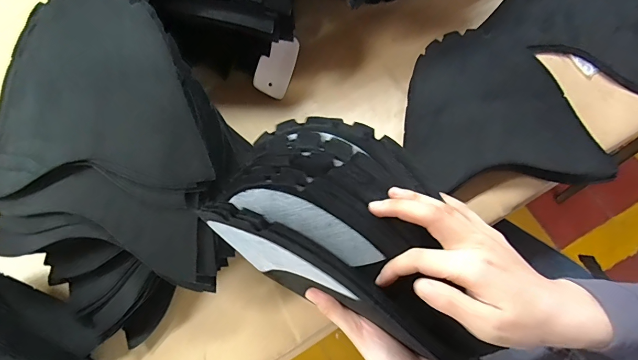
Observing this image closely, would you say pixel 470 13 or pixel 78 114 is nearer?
pixel 78 114

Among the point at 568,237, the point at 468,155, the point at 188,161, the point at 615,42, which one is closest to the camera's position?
the point at 188,161

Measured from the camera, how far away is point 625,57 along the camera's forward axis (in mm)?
486

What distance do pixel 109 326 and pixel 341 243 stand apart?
1.044ft

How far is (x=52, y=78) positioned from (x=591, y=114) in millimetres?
678

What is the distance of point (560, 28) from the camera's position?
0.53m

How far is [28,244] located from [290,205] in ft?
1.02

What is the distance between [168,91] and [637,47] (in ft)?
1.98

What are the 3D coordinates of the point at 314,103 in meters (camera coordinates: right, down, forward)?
(-0.007, -0.113, 0.533)

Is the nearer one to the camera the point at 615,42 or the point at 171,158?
the point at 171,158

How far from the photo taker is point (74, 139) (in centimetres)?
36.7

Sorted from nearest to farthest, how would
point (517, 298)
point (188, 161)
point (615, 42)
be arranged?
point (517, 298)
point (188, 161)
point (615, 42)

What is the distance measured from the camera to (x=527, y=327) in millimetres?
253

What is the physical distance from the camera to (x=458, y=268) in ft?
0.86

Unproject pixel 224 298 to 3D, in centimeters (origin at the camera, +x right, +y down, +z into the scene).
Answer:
(-11.9, 15.0, 45.5)

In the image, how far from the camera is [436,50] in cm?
47.6

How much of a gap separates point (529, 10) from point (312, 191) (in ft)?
1.53

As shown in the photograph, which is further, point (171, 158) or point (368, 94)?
point (368, 94)

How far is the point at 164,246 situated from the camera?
0.37 m

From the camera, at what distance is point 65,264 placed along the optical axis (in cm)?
41.6

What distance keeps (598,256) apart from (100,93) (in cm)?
137.7

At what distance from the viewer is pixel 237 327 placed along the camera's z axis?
1.478 ft

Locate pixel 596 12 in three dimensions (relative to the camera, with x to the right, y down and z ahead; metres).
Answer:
(0.407, -0.245, 0.529)
